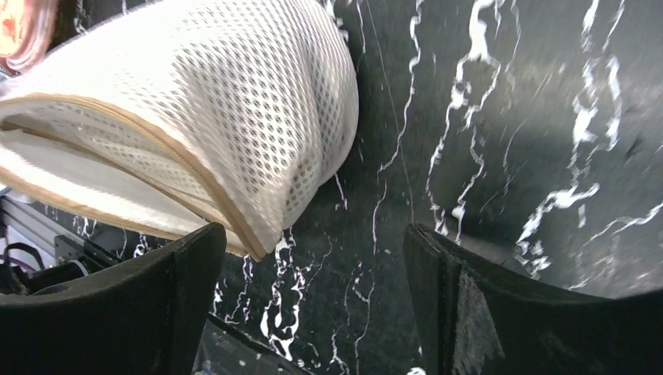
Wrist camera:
Prompt: Which is more close to camera, the spot at pixel 23,97 or the spot at pixel 501,212?
Response: the spot at pixel 23,97

Prompt: How much distance lies between the spot at pixel 301,357 and the spot at pixel 23,97, point to point?
Response: 265 mm

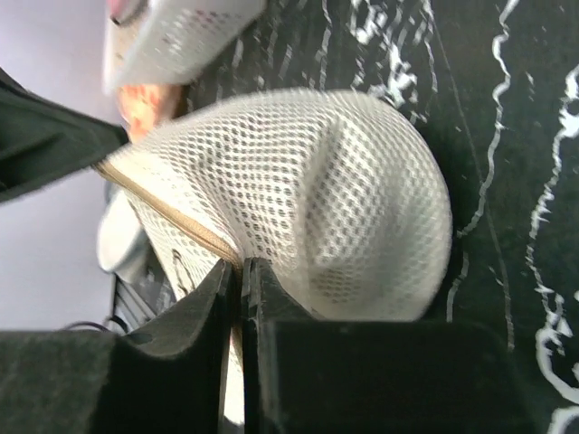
Prompt: Which is more close to camera, the spot at pixel 506,199 or the spot at pixel 246,91?
Response: the spot at pixel 506,199

Prompt: How much distance lies between the spot at pixel 484,197 and the spot at pixel 506,199, point to point?
Response: 10 mm

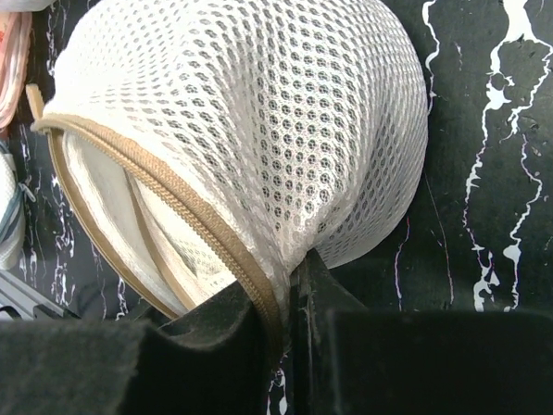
Prompt: Which is more close to camera, the spot at pixel 390,108 or the spot at pixel 447,6?
Response: the spot at pixel 390,108

Prompt: How much distance lies between the spot at pixel 533,96 and the spot at pixel 390,108, point to point?
Response: 65 mm

